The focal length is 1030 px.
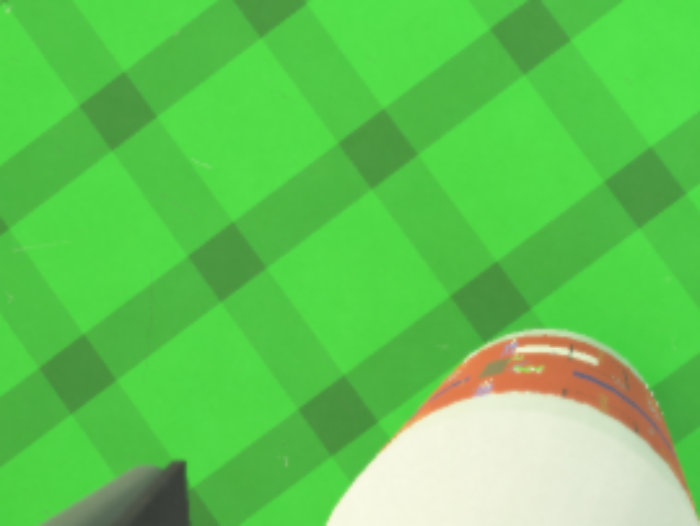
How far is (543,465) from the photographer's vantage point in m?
0.154

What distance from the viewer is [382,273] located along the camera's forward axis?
0.948ft

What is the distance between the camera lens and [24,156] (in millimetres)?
311

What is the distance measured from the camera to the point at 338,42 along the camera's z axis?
289 millimetres

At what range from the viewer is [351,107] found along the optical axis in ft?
0.948

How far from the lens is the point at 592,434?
16.0 cm

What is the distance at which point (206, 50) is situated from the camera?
0.977 ft

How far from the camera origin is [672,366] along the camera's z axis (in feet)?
0.891

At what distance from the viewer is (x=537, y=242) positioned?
279 mm
